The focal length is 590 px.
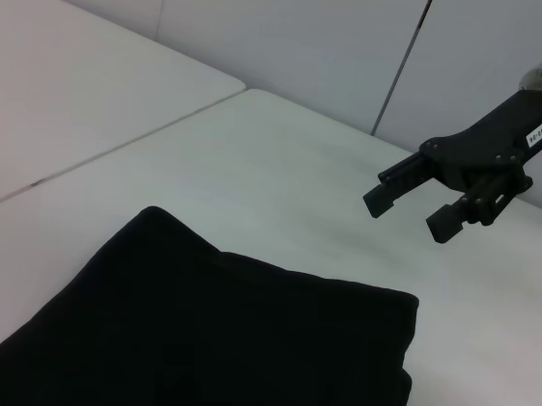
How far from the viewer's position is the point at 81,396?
0.330m

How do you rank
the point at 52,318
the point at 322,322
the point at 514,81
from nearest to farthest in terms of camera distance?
the point at 52,318
the point at 322,322
the point at 514,81

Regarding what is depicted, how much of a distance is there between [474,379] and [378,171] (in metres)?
0.355

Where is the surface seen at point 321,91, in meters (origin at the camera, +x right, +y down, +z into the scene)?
(0.075, -0.167, 0.882)

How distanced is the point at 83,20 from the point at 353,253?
1.964 ft

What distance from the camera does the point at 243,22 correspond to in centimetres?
88.5

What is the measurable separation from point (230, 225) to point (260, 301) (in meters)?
0.126

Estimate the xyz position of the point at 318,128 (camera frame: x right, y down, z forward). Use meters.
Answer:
(0.066, -0.105, 0.831)

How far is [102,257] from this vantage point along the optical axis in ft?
1.404

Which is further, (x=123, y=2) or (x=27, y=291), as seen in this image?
(x=123, y=2)

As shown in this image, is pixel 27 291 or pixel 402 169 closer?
pixel 27 291

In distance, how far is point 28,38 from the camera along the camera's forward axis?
0.770 meters

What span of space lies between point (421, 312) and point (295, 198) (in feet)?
0.602

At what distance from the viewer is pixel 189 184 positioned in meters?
0.579

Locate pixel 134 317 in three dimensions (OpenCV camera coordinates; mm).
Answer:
(-92, 77, 393)

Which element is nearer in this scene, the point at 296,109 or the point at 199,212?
the point at 199,212

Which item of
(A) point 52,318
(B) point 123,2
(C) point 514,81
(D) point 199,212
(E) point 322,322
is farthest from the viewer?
(B) point 123,2

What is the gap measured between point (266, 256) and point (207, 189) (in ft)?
0.358

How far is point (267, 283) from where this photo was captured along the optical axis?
0.445 meters

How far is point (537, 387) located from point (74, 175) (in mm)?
424

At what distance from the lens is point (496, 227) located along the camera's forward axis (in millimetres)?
720

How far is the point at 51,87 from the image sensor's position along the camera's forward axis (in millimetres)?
664

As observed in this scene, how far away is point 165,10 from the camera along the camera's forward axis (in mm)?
920
